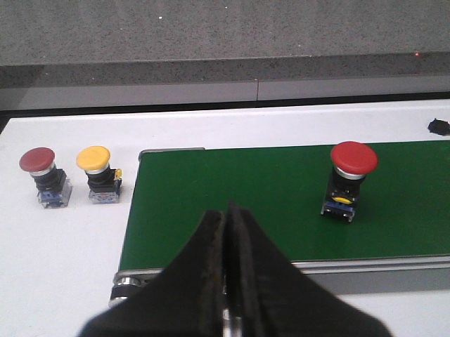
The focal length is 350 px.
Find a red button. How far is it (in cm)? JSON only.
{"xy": [354, 157], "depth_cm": 31.1}
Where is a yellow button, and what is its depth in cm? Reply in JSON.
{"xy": [93, 158], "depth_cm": 40.1}
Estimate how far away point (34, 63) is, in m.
0.52
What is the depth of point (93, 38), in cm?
56.8
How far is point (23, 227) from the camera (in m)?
0.42
